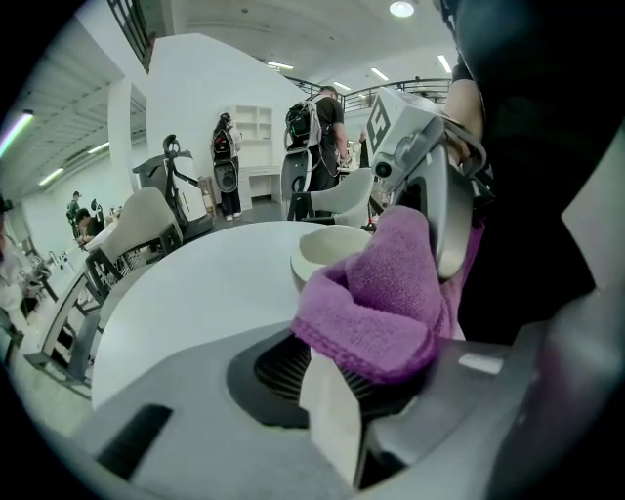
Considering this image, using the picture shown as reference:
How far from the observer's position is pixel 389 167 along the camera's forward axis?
0.143m

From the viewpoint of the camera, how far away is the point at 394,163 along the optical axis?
5.38 inches

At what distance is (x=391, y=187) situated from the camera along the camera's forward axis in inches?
6.23
